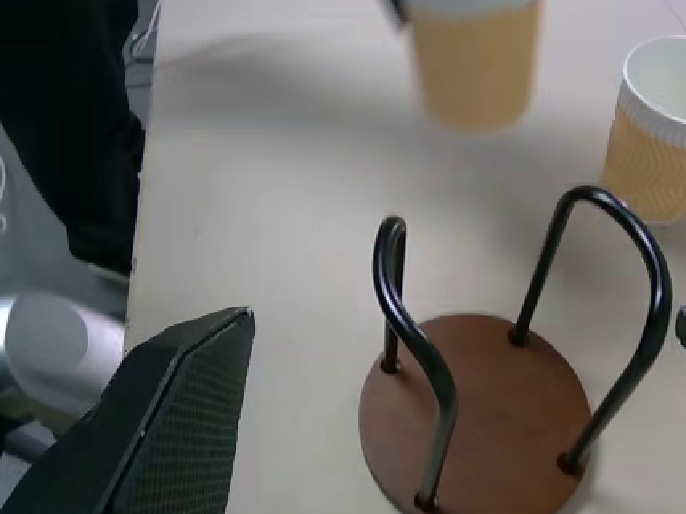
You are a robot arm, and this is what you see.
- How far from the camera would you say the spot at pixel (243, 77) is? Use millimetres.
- Roughly 444 millimetres.
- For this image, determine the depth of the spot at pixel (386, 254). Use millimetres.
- Its depth is about 182 millimetres.
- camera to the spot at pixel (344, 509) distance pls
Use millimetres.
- I'd say 269 millimetres.
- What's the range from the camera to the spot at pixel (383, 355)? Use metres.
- Approximately 0.307 metres.
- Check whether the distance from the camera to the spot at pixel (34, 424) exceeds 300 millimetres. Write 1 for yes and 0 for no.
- 1
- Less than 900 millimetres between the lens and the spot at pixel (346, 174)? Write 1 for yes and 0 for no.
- 1
